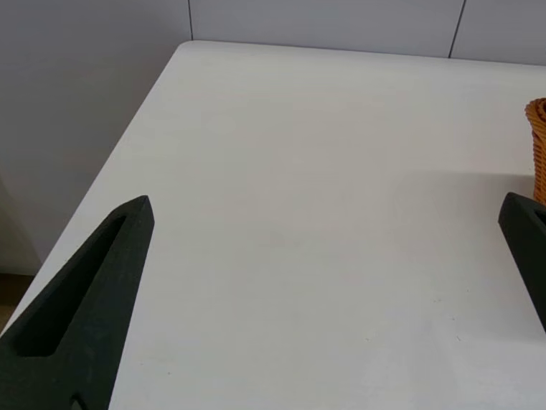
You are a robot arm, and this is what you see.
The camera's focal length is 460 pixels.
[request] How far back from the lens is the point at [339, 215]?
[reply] 0.432 m
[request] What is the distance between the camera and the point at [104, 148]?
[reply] 0.868 m
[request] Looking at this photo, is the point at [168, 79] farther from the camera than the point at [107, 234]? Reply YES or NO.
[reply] YES
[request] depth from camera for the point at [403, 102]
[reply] 0.609 m
